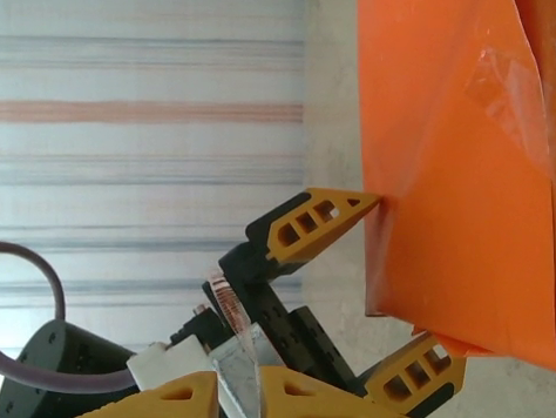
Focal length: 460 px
> What distance is the spot at pixel (299, 386) from the camera at? I need it in meters. Reply in plain English.
It's 0.082 m away.
> Work out how far the spot at pixel (524, 150) is from the camera's viewpoint. I need it in meters. Reply in plain English.
Estimated at 0.140 m.
> How much more depth does the spot at pixel (248, 6) have than the spot at pixel (476, 311)? I need it in meters. Reply in plain English.
Something like 0.611 m.
> Which is nearer to the camera, would you say: the spot at pixel (443, 321) or the spot at pixel (27, 29)? Reply in plain English.
The spot at pixel (443, 321) is closer.
> How far from the camera would you say the spot at pixel (509, 341) is? I need it in meters. Reply in plain English.
It's roughly 0.147 m from the lens.
